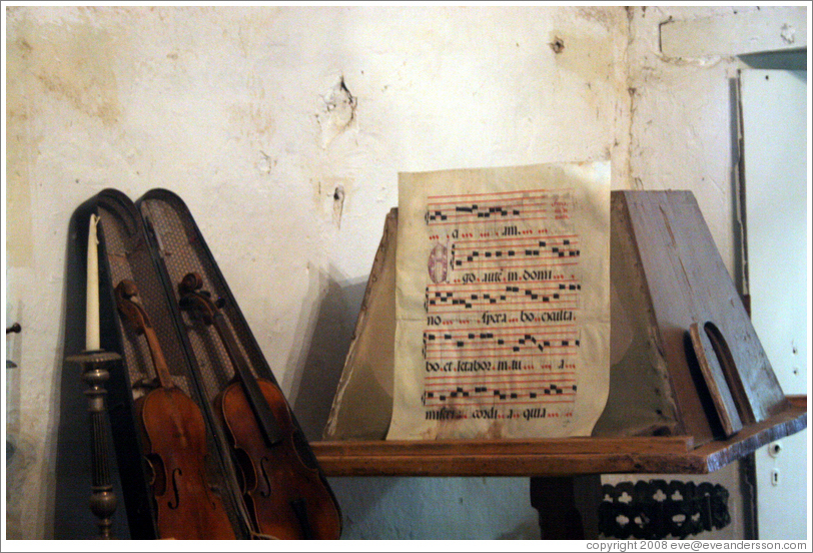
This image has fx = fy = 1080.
depth from camera for the wooden music stand
Answer: around 1.93 m
How far does the camera sit from the white taper candle?
Answer: around 2.11 m
Is it more than 3.4 m from the camera to the violin near (264, 441)? True or false?
Answer: false
Find the depth of the black violin case near (183, 343).
Answer: around 2.23 m
what depth is the sheet of parchment near (502, 303) at
Answer: around 1.99 m
Which is farther from the spot the photo was taken from, the spot at pixel (635, 457) or the spot at pixel (77, 284)?
Answer: the spot at pixel (77, 284)
The spot at pixel (759, 47) and the spot at pixel (58, 131): which is further from the camera?
Answer: the spot at pixel (759, 47)
